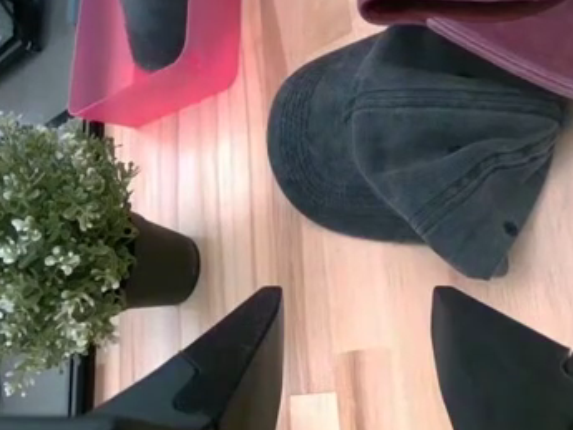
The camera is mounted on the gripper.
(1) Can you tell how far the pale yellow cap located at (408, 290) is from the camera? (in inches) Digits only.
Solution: Pale yellow cap not visible.
